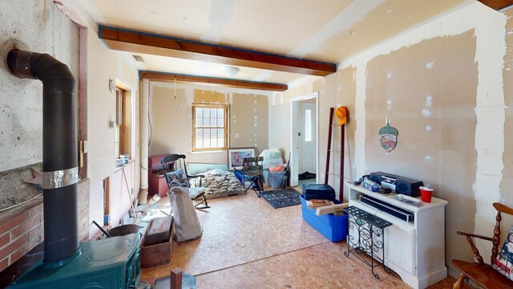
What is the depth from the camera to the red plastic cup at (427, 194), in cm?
187.2
